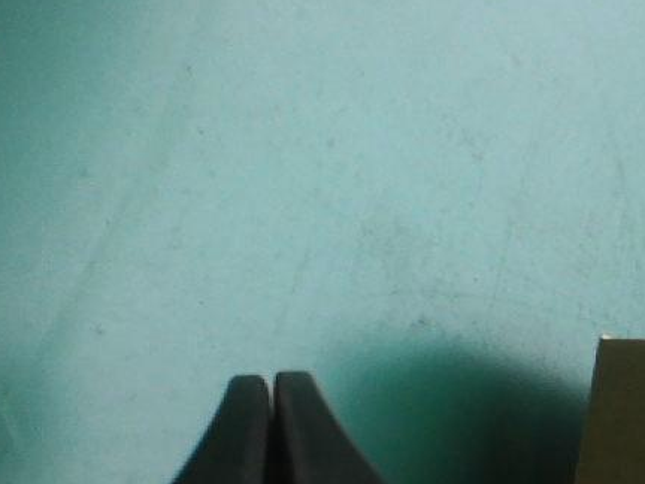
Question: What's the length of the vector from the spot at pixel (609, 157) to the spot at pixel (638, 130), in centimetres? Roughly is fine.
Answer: About 3 cm.

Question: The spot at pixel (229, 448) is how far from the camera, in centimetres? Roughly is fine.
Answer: About 9 cm.

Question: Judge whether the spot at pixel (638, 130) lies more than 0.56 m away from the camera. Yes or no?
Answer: No.

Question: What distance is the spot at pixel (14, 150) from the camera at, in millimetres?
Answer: About 226 mm.

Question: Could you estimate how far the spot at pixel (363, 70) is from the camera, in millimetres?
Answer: About 307 mm.

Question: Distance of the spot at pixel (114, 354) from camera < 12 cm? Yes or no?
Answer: No.

